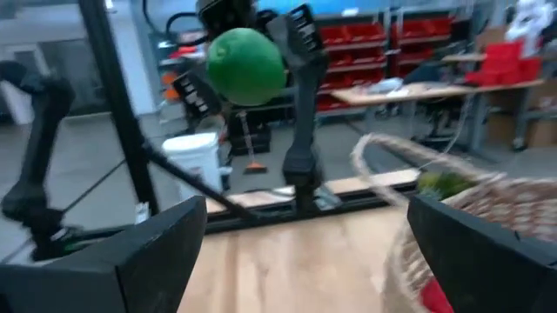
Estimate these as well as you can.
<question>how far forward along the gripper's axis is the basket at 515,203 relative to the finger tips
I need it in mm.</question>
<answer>202</answer>
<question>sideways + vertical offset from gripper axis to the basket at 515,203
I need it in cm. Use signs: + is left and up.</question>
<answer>(-27.4, -11.4)</answer>
